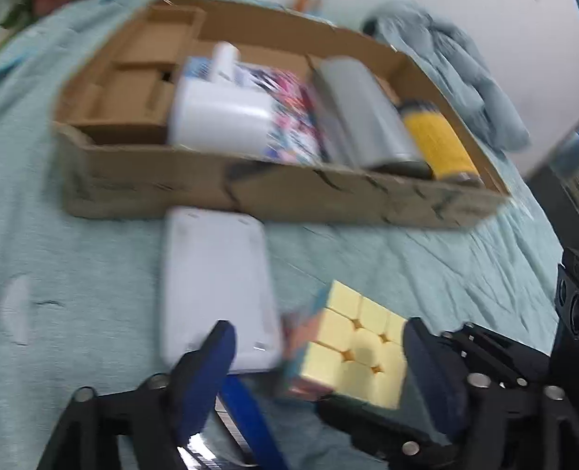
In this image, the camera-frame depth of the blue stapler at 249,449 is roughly 13.5 centimeters.
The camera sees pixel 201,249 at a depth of 18.6 centimeters.
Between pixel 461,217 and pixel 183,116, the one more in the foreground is pixel 183,116.
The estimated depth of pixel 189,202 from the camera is 19.1 centimeters.
